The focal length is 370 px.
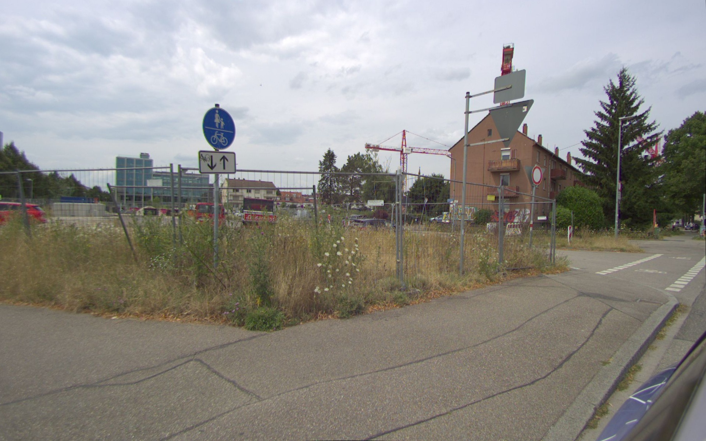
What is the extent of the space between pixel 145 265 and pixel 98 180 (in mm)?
1548

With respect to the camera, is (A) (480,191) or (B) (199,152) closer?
(B) (199,152)

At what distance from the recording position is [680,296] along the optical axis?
723 cm

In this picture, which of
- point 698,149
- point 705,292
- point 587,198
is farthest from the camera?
point 698,149

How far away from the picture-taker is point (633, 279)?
30.0 ft

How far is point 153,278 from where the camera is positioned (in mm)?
5556

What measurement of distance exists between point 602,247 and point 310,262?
64.6ft

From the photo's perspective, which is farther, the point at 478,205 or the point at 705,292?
the point at 478,205

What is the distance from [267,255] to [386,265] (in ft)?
6.71

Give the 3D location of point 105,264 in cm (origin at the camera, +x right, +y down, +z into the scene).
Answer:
(-378, 72, 568)

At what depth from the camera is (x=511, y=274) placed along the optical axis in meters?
8.06

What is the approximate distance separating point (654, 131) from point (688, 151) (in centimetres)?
2043

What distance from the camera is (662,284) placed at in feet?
28.5

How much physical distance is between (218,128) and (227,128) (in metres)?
0.17

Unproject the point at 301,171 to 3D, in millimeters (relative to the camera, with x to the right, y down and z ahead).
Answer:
(-740, -689, 5764)

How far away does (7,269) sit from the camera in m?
5.50

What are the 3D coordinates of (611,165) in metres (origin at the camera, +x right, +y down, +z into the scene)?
(30.12, -5.62, 41.72)

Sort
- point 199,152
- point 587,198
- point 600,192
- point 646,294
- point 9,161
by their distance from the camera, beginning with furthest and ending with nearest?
point 9,161
point 600,192
point 587,198
point 646,294
point 199,152

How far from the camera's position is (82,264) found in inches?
238

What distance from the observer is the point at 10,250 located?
561 centimetres

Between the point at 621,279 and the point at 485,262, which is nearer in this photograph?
the point at 485,262

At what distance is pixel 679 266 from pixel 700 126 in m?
59.4

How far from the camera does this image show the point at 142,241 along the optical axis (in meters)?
7.16
